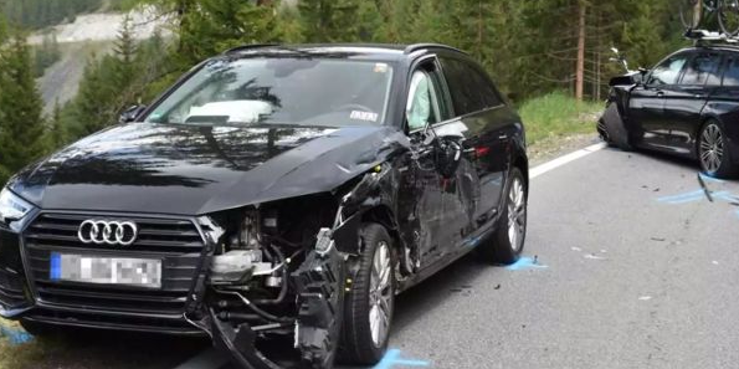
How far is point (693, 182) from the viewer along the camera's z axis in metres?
12.4

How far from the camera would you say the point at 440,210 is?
6214mm

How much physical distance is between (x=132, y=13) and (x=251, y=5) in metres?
3.15

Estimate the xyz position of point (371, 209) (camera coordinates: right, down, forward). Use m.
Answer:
(0.01, 0.13, 5.22)

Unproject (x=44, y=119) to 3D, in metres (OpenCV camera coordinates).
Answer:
(-17.39, -3.47, 55.94)

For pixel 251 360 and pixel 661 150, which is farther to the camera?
pixel 661 150

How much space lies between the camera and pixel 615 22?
42.9 m

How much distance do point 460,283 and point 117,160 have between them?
9.69 ft

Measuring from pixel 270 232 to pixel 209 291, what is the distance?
1.25ft

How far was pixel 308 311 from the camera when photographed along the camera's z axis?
4.61 meters

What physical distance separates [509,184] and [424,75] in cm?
160

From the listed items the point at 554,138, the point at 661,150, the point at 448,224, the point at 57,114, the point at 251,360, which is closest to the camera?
the point at 251,360

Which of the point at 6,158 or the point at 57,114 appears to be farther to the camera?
the point at 57,114

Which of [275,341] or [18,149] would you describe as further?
[18,149]

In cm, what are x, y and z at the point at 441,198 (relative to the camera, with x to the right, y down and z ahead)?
(44, 8, 623)

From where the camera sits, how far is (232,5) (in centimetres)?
2134

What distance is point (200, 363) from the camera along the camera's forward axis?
17.1 feet

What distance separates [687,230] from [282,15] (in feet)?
63.6

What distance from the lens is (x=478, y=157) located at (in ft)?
23.2

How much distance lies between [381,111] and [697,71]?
29.2 feet

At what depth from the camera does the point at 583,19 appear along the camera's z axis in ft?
124

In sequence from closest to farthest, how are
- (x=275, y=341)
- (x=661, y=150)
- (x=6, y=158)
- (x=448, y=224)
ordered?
1. (x=275, y=341)
2. (x=448, y=224)
3. (x=661, y=150)
4. (x=6, y=158)

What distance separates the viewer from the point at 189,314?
4563 mm
